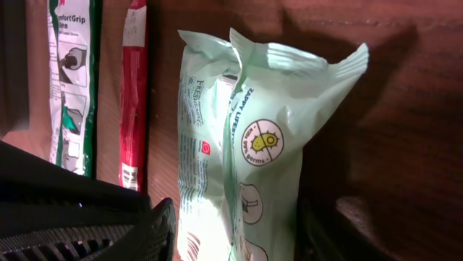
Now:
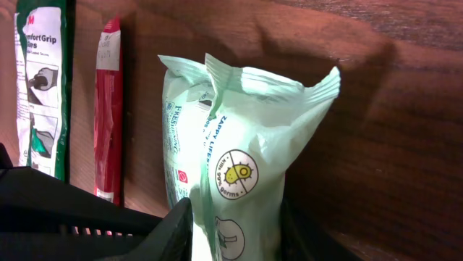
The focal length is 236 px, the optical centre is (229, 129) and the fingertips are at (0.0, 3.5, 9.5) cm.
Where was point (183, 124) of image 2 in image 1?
[206, 97]
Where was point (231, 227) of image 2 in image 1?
[253, 192]
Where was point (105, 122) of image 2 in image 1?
[131, 99]
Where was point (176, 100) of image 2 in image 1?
[198, 75]
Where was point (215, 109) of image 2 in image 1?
[240, 82]
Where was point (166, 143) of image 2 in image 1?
[187, 117]
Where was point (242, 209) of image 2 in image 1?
[264, 176]
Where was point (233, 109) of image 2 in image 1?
[259, 83]
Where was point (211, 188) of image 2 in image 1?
[236, 156]
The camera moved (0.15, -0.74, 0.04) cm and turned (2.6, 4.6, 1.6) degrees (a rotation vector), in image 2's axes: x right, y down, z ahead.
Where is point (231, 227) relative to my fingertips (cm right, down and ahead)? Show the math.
In image 1: (253, 192)
Lens distortion: small
Without the rotation = (253, 192) rotated by (-2.6, -4.6, -1.6) degrees = (236, 203)
Parallax in y = 203 - 227 = -24 px
Pixels from centre = 203 - 129 = 74 px
Depth = (focal length * move down - pixels from centre * move ahead) / parallax = (236 * (-0.74) - 74 * 0.04) / (-24) = (-174.64 - 2.96) / (-24) = -177.6 / (-24) = 7.4 cm
Right of the camera = (x - centre x) * depth / focal length = (231 - 229) * 7.4 / 236 = 0.1 cm
Down from the camera = (y - centre y) * depth / focal length = (227 - 129) * 7.4 / 236 = 3.1 cm
Offset = (right, down, depth) - fingertips = (0.1, 3.1, 7.4) - (0.0, 3.5, 9.5) = (0.1, -0.4, -2.1) cm
Between the fingers? maybe
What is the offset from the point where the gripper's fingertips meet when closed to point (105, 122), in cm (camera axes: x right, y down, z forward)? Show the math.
In image 1: (131, 99)
Lens distortion: small, but the point shifts too little to triangulate reliably
Estimated depth ~ 15.9 cm
Right of the camera = (x - centre x) * depth / focal length = (105 - 229) * 15.9 / 236 = -8.4 cm
Down from the camera = (y - centre y) * depth / focal length = (122 - 129) * 15.9 / 236 = -0.5 cm
Offset = (right, down, depth) - fingertips = (-8.4, -0.5, 15.9) - (0.0, 3.5, 9.5) = (-8.4, -4.0, 6.4) cm
Between the fingers? no
